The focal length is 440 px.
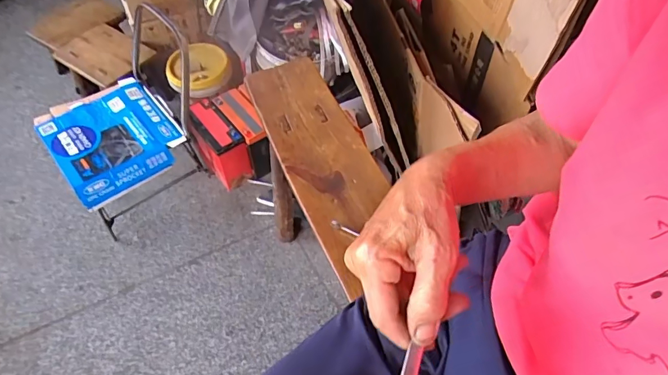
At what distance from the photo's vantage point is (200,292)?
1.033 meters

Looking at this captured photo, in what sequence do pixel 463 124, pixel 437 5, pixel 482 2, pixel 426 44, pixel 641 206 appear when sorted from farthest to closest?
1. pixel 426 44
2. pixel 437 5
3. pixel 482 2
4. pixel 463 124
5. pixel 641 206

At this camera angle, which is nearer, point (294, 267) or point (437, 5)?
point (437, 5)

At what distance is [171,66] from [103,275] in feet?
1.936

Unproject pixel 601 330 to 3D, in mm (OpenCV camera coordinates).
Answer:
(171, 92, 278)

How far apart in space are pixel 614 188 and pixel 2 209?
1.398 m

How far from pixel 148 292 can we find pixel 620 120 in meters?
1.030

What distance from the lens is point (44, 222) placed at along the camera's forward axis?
1146 millimetres

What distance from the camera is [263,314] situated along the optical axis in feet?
3.299

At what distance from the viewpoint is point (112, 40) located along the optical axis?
1.310m

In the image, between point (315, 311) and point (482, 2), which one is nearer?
point (482, 2)

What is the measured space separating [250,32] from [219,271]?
1.932 feet

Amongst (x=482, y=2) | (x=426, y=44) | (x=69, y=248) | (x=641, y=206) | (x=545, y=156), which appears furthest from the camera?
(x=69, y=248)

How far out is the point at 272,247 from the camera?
110.7 centimetres

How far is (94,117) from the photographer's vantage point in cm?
106.7

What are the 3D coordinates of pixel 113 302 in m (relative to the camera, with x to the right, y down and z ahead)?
(-0.513, 0.269, 1.017)

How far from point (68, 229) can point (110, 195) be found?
279mm

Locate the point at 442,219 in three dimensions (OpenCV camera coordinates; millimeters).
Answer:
(71, 21, 285)

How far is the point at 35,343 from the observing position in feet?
3.151

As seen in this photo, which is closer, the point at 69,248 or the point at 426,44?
the point at 426,44

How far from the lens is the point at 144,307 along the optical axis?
1.007 metres

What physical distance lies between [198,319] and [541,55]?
86.1 cm

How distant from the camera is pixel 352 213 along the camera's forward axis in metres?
0.690
